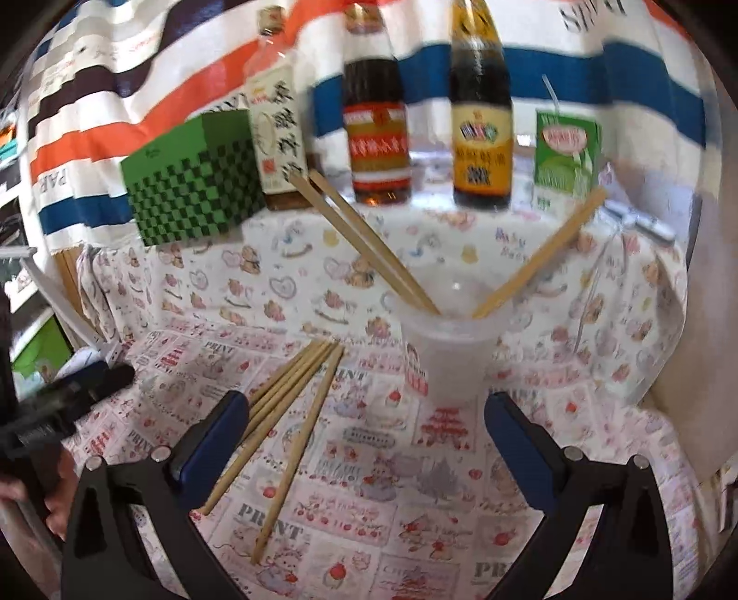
depth from camera for the spot at pixel 476,215 -> 23 centimetres.
How far is the spot at pixel 351,130 from me, looking through this camera? -> 23 centimetres.
Can you estimate how far the spot at pixel 221,231 is from the spot at pixel 219,223? -> 1 centimetre.
